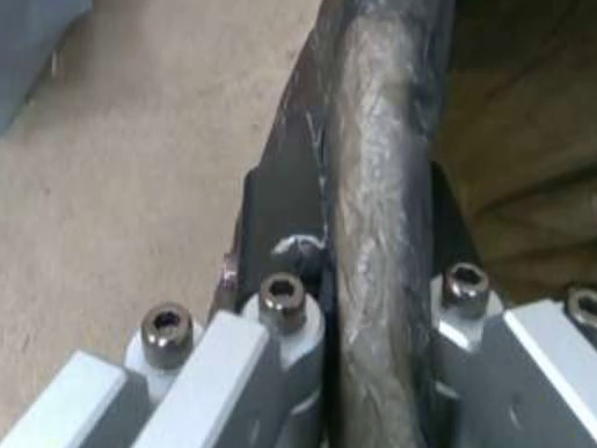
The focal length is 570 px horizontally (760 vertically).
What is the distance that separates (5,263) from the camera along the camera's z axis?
52.1 centimetres

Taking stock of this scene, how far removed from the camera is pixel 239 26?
0.668m

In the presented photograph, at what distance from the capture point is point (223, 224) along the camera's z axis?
555mm

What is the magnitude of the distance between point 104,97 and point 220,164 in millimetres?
147

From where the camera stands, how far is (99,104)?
0.606 m

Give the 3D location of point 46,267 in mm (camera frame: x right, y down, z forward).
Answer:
(-235, 31, 524)

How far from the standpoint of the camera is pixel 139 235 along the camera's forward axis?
1.788 feet

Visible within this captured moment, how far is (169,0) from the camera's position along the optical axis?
679mm

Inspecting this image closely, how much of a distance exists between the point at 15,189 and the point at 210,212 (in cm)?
19.8

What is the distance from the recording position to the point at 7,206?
0.546m

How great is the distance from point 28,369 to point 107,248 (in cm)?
10.5

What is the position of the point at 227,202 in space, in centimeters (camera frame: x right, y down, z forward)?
(-7.0, -1.6, 56.6)

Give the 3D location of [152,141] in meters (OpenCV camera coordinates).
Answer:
(-0.153, -0.064, 0.590)

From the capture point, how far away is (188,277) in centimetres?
52.9

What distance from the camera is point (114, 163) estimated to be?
22.67 inches
